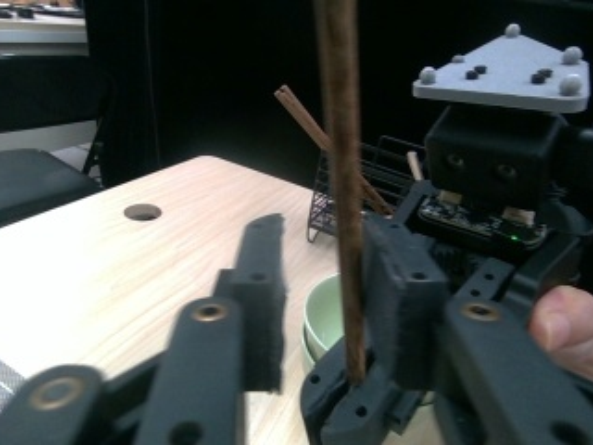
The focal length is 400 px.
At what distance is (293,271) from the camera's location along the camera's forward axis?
1.574 ft

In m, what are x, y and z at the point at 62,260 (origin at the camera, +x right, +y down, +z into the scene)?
(-0.253, 0.041, 0.424)

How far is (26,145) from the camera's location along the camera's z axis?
1402 mm

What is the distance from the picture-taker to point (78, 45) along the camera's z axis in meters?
1.509

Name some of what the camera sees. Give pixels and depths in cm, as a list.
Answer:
- chopstick [340,139]: 7.5 cm

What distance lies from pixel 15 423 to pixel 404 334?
6.2 cm

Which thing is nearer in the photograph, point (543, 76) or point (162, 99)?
point (543, 76)

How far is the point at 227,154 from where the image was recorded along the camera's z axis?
1.503m

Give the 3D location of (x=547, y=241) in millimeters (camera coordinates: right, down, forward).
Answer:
(93, 7, 151)

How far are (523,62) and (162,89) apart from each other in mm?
1582

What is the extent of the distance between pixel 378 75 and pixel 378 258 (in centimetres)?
108.2

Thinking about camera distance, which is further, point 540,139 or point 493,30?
point 493,30

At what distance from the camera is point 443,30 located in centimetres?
95.4

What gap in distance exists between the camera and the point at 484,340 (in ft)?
0.208

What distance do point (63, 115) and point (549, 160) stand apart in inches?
41.88

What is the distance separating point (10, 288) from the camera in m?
0.375

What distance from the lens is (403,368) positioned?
77 mm

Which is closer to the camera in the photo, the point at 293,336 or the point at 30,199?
the point at 293,336
